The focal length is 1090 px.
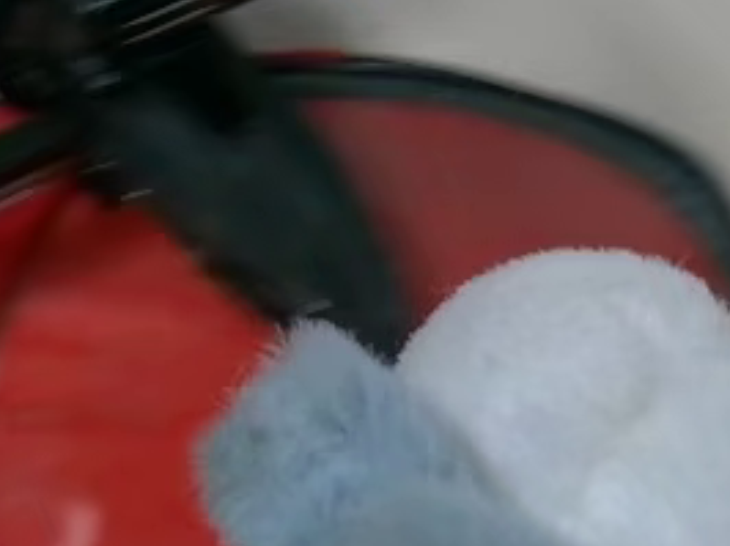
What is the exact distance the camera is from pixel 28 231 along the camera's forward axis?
229 millimetres

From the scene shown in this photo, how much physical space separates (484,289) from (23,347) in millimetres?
152

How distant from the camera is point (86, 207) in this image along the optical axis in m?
0.234

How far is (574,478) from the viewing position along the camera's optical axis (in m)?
0.065

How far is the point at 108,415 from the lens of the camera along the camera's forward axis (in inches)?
8.11

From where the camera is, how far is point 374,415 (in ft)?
0.210

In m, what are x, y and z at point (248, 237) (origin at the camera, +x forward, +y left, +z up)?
(0.203, 0.021, 0.006)

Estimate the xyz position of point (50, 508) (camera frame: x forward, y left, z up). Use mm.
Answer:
(195, 56, -43)

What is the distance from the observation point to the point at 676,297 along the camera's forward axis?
0.259ft

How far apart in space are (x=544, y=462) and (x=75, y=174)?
0.594 feet

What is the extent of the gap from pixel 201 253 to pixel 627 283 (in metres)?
0.136

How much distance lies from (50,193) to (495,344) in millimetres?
173

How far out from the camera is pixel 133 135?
20.4 centimetres

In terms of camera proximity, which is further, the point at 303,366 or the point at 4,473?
the point at 4,473

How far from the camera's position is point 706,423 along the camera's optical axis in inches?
2.74

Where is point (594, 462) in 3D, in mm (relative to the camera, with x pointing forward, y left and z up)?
(66, -14, -12)

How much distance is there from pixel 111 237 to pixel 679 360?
173mm

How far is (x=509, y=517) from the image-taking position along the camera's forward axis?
6.1 cm
